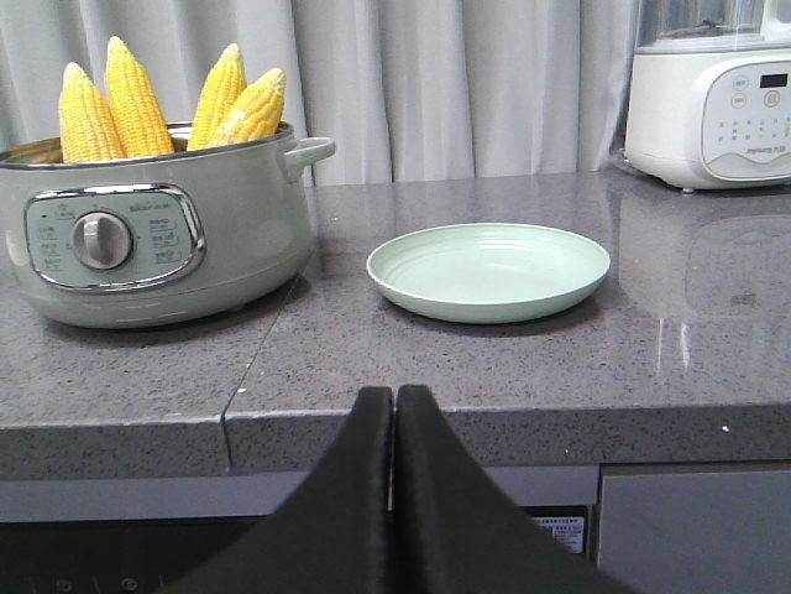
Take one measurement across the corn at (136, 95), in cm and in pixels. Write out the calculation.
Physical size ~ 4.1 cm
Edge pixels: (110, 105), (153, 90)
Apparent size = sqrt((153 - 110)**2 + (105 - 90)**2) = 46 px
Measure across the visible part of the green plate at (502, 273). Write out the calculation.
Physical size ~ 18.3 cm
Edge pixels: (368, 273), (606, 273)
Apparent size = 606 - 368 = 238 px
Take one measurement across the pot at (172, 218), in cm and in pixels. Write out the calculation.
Physical size ~ 12.1 cm
Edge pixels: (165, 155), (185, 319)
Apparent size = sqrt((185 - 165)**2 + (319 - 155)**2) = 165 px
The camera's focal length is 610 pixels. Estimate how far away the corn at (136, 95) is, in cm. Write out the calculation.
Depth = focal length * physical size / apparent size = 610 * 4.1 / 46 = 54.4 cm
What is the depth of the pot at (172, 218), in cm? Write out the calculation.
Depth = focal length * physical size / apparent size = 610 * 12.1 / 165 = 44.7 cm
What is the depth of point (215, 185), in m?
0.44
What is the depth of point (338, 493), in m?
0.08
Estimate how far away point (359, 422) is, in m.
0.10
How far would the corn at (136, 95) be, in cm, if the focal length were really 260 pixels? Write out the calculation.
Depth = focal length * physical size / apparent size = 260 * 4.1 / 46 = 23.2 cm
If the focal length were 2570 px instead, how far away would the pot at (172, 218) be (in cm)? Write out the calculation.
Depth = focal length * physical size / apparent size = 2570 * 12.1 / 165 = 188.5 cm
